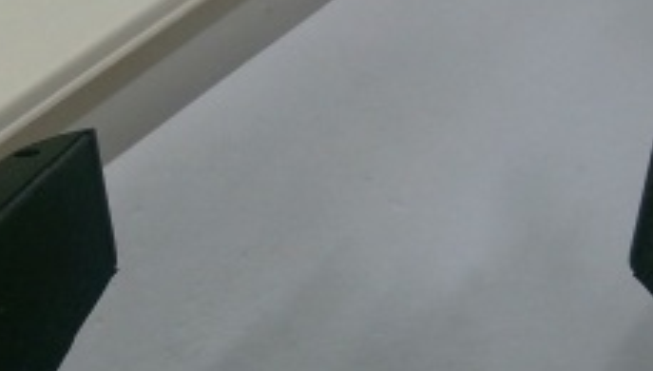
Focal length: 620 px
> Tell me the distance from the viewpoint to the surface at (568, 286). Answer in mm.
133 mm
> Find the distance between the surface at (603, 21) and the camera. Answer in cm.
17.1 cm
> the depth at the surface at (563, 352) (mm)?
126 mm
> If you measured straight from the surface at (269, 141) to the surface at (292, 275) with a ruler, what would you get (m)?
0.038 m
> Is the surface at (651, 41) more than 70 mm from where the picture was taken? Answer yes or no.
Yes
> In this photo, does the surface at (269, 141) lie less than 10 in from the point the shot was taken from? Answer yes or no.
Yes
